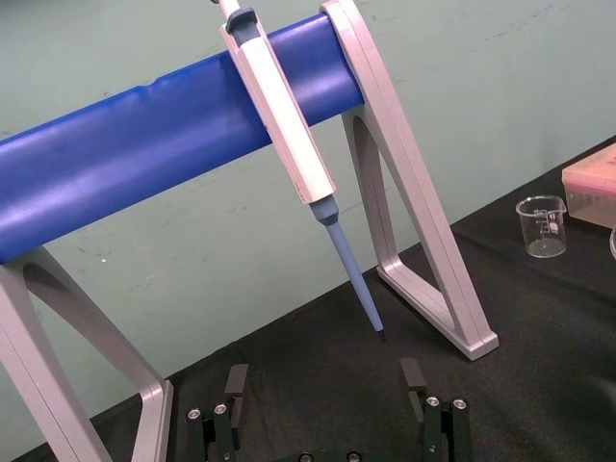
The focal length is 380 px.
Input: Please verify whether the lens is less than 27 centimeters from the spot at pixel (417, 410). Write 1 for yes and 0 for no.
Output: 1
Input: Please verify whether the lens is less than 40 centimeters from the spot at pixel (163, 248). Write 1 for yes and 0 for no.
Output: 0
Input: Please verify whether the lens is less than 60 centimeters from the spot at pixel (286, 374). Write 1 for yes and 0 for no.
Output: 1
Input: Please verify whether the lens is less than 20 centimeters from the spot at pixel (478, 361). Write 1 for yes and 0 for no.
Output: 0
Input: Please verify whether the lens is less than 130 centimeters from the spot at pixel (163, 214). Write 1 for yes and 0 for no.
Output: 1
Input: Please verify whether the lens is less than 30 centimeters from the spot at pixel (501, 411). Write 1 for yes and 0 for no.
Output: 1
